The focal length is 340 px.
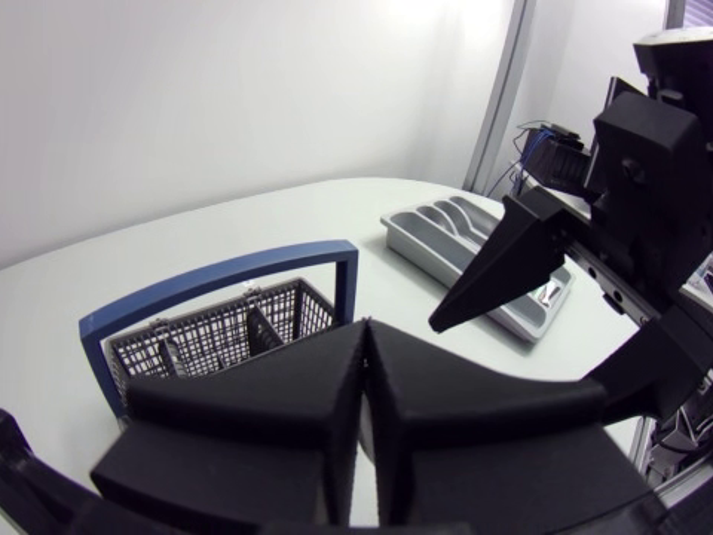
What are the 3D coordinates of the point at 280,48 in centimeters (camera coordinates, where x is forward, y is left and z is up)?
(57.3, 16.2, 44.7)

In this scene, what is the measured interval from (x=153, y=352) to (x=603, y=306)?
81.8 cm

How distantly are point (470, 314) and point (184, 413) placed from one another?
154 mm

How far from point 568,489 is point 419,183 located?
98.2cm

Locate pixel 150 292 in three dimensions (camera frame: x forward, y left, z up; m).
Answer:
(0.173, 0.122, -0.017)

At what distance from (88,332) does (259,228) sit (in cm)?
49.9

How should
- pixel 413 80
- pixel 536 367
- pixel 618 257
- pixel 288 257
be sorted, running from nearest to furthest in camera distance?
pixel 618 257
pixel 288 257
pixel 536 367
pixel 413 80

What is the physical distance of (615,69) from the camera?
1321 millimetres

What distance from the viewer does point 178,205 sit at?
0.634m

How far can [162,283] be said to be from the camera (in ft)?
0.588

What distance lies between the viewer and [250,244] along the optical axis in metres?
0.585

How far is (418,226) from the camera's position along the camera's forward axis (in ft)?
2.186

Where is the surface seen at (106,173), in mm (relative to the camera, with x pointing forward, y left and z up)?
(480, 467, 164)

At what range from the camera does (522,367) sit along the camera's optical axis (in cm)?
44.9

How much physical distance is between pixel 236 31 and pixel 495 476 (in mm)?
700

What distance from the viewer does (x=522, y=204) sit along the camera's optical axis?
0.160m

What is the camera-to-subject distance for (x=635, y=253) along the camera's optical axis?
0.347ft

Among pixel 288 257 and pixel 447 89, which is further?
pixel 447 89

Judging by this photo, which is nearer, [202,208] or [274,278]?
[274,278]

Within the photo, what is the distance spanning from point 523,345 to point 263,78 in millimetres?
703

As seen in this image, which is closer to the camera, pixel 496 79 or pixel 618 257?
pixel 618 257

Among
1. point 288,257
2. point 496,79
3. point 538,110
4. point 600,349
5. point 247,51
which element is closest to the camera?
point 288,257

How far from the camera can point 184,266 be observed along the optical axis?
1.662 ft
